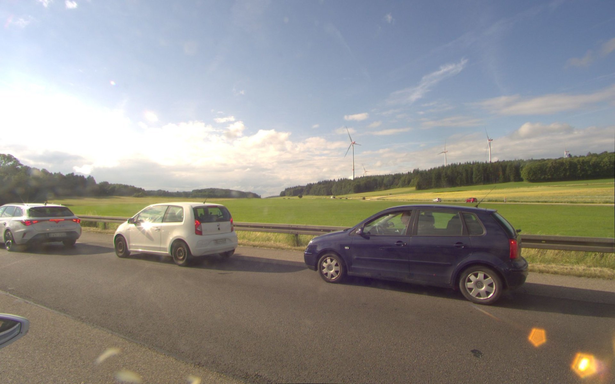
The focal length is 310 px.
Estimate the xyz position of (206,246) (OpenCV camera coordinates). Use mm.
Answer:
(-2385, 1111, 7423)

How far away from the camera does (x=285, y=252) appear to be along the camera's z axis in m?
9.29

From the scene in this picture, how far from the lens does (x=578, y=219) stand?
124 feet

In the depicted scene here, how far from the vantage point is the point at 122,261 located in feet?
26.0

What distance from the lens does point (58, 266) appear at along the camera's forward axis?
726 centimetres

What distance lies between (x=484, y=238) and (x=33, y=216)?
12.0m

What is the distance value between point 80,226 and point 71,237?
42 centimetres

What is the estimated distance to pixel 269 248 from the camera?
10.3m

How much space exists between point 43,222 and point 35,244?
78.1 inches

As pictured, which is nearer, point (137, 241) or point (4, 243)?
point (137, 241)

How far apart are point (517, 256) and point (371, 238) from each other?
2113mm

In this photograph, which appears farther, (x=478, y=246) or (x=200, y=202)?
(x=200, y=202)

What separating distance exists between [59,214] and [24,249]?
1.36 meters

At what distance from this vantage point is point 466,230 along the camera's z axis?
4.76 metres

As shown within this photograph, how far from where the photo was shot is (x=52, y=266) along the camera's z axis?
7.16m

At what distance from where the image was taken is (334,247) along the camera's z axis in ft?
19.0

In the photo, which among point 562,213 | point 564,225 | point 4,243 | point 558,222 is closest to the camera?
point 4,243

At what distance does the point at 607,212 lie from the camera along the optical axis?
47.5m

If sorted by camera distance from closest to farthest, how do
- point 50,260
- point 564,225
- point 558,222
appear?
point 50,260
point 564,225
point 558,222

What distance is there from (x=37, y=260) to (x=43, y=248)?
2435 mm

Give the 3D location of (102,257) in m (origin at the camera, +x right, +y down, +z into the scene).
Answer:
(-5.56, 1.55, 8.53)

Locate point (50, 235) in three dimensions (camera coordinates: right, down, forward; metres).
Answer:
(-8.05, 1.12, 9.82)

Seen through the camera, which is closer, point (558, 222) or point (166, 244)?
point (166, 244)
